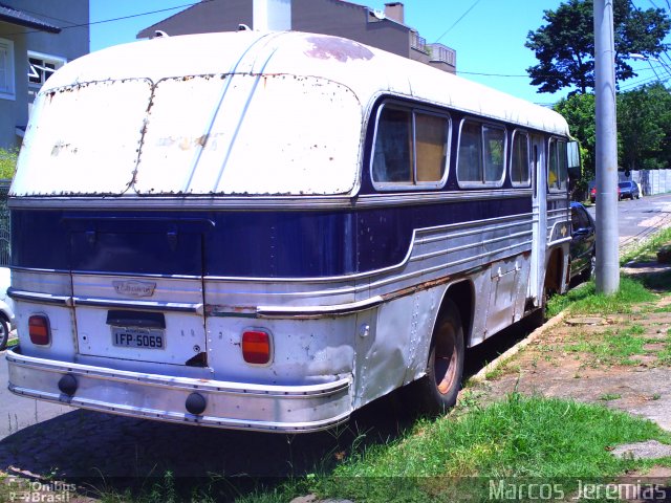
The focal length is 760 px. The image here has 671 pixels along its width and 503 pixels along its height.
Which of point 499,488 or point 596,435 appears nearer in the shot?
point 499,488

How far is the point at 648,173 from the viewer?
64.5 meters

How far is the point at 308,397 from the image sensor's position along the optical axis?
4566 millimetres

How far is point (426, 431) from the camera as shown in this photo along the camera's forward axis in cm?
598

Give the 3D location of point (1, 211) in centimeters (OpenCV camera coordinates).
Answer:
(-682, -82, 1558)

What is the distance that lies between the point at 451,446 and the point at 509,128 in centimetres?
417

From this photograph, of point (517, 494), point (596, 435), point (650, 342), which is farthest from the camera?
point (650, 342)

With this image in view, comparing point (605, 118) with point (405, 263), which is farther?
point (605, 118)

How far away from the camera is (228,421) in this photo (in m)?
4.66

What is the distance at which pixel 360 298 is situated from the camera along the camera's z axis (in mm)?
4910

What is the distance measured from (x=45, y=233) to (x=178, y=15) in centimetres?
4045

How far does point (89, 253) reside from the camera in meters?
5.21

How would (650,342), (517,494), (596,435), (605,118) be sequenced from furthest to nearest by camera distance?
(605,118) > (650,342) > (596,435) > (517,494)

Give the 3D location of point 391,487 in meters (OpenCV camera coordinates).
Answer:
(0.35, 1.46, 4.70)

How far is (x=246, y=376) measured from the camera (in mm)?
4738

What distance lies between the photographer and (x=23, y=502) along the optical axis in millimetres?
5137

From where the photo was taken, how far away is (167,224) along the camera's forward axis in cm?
494

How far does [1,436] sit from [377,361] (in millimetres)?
3488

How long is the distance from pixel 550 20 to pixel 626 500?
2127 inches

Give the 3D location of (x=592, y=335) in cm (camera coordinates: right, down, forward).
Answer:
(318, 104, 944)

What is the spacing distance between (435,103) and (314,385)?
2.64 metres

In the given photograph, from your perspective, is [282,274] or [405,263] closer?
[282,274]

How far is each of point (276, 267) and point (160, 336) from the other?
964 mm
